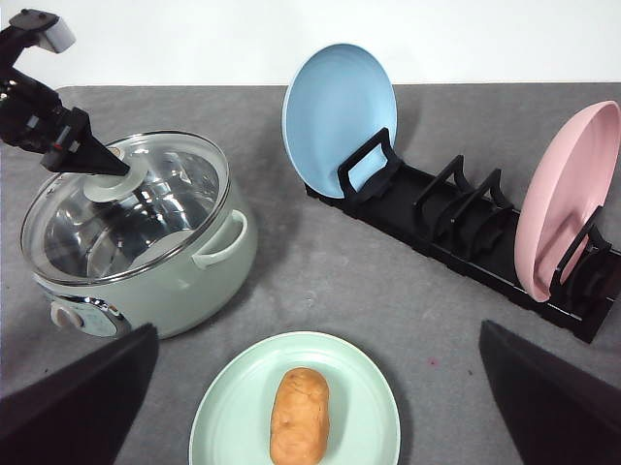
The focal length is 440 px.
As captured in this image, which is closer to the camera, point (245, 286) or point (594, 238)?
point (594, 238)

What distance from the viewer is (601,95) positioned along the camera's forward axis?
704mm

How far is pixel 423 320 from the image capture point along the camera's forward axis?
0.495m

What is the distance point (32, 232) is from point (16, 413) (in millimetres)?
500

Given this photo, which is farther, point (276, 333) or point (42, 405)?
point (276, 333)

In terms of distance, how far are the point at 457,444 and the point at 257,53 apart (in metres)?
0.743

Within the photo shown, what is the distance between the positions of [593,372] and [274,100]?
0.674 meters

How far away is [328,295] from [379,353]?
96 millimetres

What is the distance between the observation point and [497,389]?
0.337ft

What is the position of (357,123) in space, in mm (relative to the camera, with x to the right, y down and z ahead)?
(55, -154, 627)

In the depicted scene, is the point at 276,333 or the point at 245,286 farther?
the point at 245,286

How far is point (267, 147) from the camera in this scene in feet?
2.466

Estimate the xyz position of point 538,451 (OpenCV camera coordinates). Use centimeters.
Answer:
(4.4, 4.5, 8.9)

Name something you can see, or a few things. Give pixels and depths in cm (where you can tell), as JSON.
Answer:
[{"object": "green plate", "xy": [233, 417], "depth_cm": 44.6}, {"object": "potato", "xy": [299, 412], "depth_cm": 39.3}, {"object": "steamer", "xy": [194, 281], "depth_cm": 46.8}, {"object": "black dish rack", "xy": [456, 208]}, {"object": "pink plate", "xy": [572, 194], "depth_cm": 48.5}, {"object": "blue plate", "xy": [335, 107], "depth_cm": 59.9}]

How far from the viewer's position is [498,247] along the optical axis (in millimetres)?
535

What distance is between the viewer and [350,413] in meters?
0.433

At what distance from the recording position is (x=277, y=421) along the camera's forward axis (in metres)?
0.393

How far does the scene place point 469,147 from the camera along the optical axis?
0.671 m
